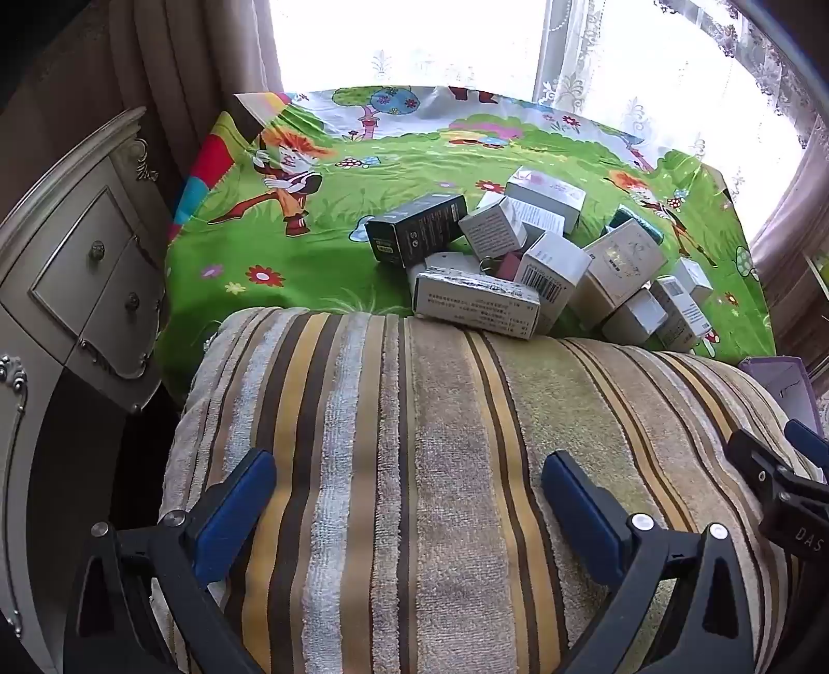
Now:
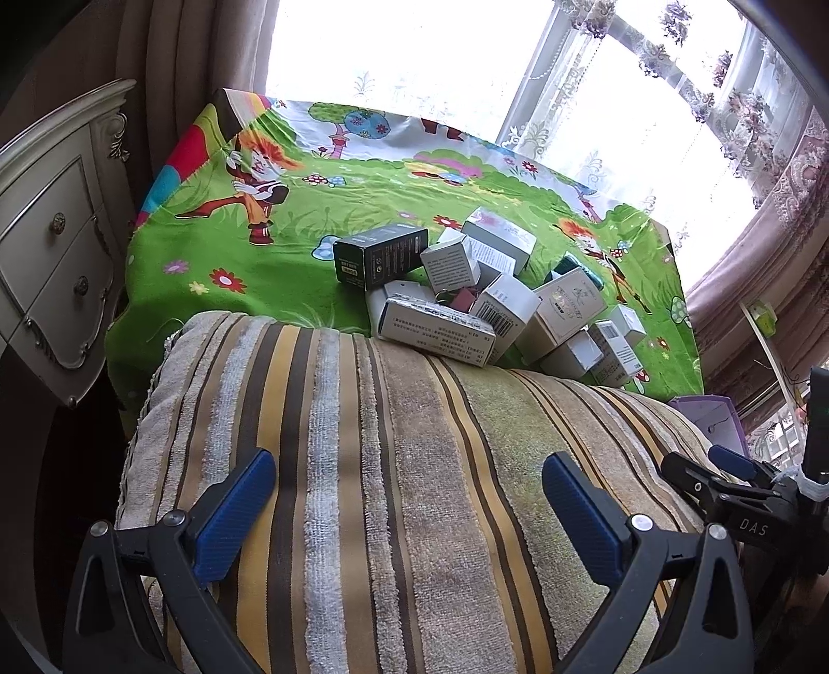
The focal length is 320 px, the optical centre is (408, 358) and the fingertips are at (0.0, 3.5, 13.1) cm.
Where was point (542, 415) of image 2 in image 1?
[594, 394]
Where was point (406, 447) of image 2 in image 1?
[428, 441]
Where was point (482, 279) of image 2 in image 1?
[528, 241]
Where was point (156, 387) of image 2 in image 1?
[192, 390]
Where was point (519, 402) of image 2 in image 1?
[568, 380]
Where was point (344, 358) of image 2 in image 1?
[370, 343]
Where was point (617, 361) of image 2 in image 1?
[683, 321]
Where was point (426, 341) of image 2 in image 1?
[465, 316]
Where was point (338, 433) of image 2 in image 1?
[355, 425]
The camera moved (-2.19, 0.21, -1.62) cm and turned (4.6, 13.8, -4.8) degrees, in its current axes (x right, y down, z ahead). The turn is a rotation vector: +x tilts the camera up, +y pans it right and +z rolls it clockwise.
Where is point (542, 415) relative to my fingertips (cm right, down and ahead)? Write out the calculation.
In image 1: (594, 394)
Lens distortion: too large to triangulate
Depth by eye ≈ 17.0 cm
Right of the camera ≈ 7.6 cm
Down from the camera ≈ 3.3 cm
From the fingertips = (right, down, depth) - fingertips = (7.6, 3.3, 17.0) - (0.0, 3.5, 13.1) = (7.6, -0.2, 3.9) cm
Is that point where the fingertips would close? no
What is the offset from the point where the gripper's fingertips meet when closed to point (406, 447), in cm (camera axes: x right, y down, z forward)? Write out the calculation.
In image 1: (428, 441)
Lens distortion: small
With the camera's turn undone = (428, 441) rotated by (-4.6, -13.8, 4.8) degrees = (341, 469)
Parallax in x = 341 - 406 = -65 px
Pixels from centre = 341 - 408 = -67 px
Depth = (focal length × move right - pixels from centre × move ahead) / parallax = (320 × (-2.19) - (-67) × (-1.62)) / (-65) = (-700.8 - 108.54) / (-65) = -809.34 / (-65) = 12.5 cm
Right of the camera = (x - centre x) × depth / focal length = (406 - 408) × 12.5 / 320 = -0.1 cm
Down from the camera = (y - centre y) × depth / focal length = (447 - 358) × 12.5 / 320 = 3.5 cm
From the fingertips = (right, down, depth) - fingertips = (-0.1, 3.5, 12.5) - (0.0, 3.5, 13.1) = (-0.1, 0.0, -0.6) cm
Is that point where the fingertips would close? yes
